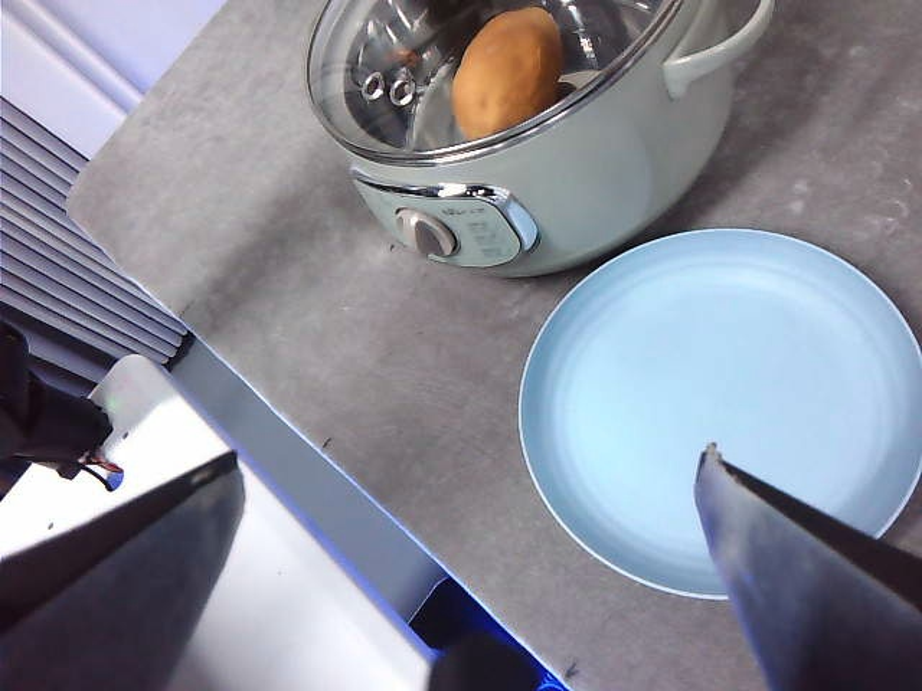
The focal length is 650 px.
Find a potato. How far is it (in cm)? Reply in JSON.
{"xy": [510, 65], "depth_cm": 38.6}
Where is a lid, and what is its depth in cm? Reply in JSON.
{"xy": [385, 56], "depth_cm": 44.4}
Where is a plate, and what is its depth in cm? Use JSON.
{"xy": [741, 339], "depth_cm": 36.0}
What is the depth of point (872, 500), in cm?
29.7
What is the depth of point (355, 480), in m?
0.430
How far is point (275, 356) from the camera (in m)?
0.506
